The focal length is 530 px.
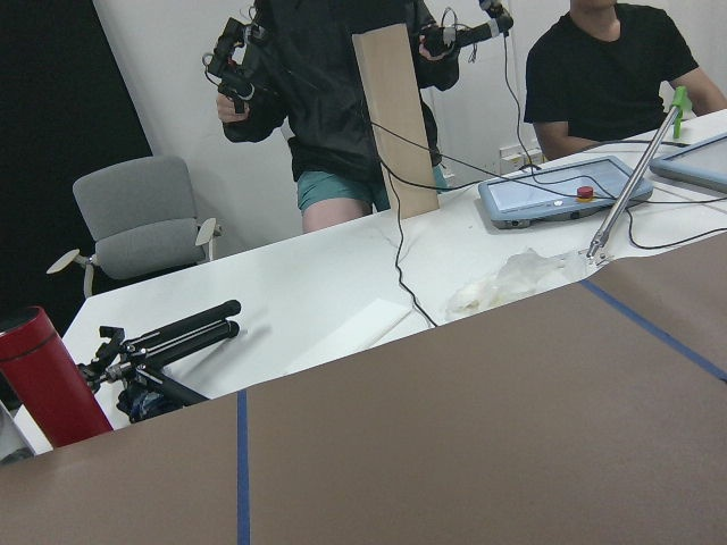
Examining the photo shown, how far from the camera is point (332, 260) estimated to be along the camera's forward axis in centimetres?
88.4

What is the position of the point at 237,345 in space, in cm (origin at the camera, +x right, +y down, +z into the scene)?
(-17.7, 9.9, 74.1)

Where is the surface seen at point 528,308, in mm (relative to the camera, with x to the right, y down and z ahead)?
(161, 32, 516)

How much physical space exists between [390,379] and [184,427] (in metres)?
0.192

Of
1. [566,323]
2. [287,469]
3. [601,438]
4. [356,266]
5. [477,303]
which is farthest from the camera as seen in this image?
[356,266]

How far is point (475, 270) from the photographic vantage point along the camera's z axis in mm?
765

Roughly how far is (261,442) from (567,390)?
25.6 centimetres

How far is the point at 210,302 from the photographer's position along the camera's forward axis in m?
0.848

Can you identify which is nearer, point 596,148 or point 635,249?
point 635,249

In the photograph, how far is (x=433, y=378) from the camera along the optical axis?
46.5 cm

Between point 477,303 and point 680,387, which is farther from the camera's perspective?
point 477,303

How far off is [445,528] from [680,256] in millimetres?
371

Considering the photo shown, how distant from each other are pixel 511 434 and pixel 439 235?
0.516 m

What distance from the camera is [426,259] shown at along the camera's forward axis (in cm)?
82.6

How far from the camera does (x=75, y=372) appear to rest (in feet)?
1.689

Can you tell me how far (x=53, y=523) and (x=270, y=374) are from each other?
29.4 centimetres

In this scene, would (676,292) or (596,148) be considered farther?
(596,148)

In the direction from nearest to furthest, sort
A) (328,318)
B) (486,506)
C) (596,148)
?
(486,506)
(328,318)
(596,148)

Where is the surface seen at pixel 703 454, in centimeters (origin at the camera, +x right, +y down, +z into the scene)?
(23.0, 12.2, 35.6)

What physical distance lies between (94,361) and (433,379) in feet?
1.287

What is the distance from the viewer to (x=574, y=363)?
447 millimetres

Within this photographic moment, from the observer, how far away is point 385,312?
0.734 m

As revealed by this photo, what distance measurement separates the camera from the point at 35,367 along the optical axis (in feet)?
1.580
